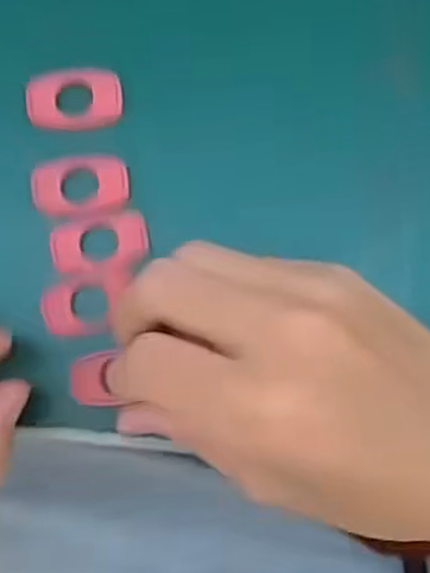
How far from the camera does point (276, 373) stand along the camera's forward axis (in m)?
0.19

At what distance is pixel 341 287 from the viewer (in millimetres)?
218

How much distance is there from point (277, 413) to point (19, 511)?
0.26 meters

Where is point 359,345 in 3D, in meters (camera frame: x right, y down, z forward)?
(0.038, 0.016, 0.205)

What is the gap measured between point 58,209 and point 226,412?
10.2cm

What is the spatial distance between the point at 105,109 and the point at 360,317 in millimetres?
115

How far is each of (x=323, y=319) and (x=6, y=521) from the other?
269mm

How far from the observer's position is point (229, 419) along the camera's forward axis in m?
0.20

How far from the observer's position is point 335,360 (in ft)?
0.65

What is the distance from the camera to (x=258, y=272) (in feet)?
0.71

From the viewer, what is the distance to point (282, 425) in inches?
7.53

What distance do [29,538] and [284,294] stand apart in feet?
0.87

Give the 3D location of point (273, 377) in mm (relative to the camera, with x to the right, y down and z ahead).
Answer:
(15, 23, 193)

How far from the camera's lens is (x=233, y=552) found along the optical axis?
41.3 cm

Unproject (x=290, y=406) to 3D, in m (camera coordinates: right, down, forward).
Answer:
(0.019, 0.030, 0.192)

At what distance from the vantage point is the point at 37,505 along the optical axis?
40.9 centimetres

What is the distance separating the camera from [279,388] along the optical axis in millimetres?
192
